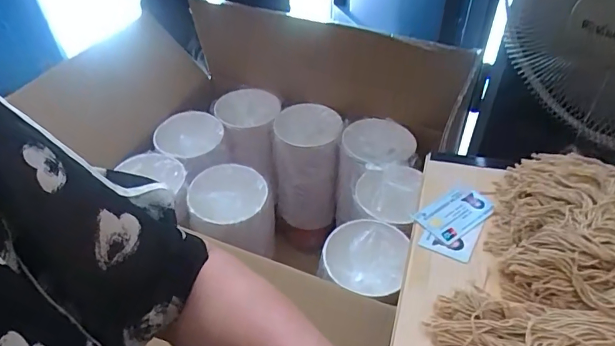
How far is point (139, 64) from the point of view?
53.16 inches

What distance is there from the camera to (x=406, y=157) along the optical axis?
99.5 cm

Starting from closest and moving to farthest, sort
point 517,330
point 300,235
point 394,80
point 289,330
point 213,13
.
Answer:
point 289,330, point 517,330, point 394,80, point 213,13, point 300,235

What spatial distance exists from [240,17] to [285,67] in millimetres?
163

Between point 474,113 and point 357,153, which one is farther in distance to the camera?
point 474,113

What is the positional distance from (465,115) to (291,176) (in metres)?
0.456

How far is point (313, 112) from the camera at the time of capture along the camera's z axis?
116.4 cm

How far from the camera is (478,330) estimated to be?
15.54 inches

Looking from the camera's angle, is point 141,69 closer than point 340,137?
No

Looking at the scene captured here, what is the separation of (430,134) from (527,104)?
0.778 ft

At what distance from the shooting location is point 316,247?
4.273 feet

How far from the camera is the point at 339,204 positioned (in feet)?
3.820

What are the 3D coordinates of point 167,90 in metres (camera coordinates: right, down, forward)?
(-0.430, -0.254, 1.373)

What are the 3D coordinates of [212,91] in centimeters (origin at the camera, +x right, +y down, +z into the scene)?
(-28.2, -24.1, 132.5)

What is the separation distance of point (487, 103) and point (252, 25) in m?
0.609

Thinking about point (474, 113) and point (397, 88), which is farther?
point (474, 113)

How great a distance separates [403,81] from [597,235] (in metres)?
0.649

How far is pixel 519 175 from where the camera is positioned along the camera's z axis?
0.527 m

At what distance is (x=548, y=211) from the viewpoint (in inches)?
18.38

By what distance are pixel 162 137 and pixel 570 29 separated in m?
0.859

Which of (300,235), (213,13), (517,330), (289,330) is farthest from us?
(300,235)

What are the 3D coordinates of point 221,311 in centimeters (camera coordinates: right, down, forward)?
(-6.0, 9.7, 31.3)

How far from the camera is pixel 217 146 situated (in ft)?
3.427
